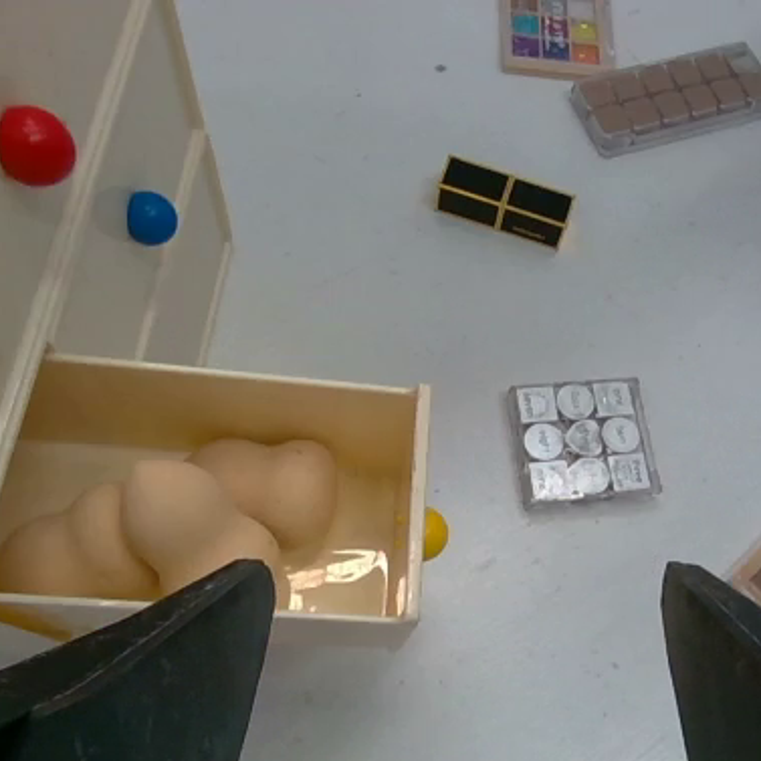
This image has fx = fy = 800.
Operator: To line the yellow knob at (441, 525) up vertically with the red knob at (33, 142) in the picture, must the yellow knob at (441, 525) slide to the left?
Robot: Yes.
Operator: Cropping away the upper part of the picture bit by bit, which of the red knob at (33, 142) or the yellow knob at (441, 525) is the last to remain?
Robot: The yellow knob.
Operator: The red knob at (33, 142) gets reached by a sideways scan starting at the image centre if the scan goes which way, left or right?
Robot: Left.
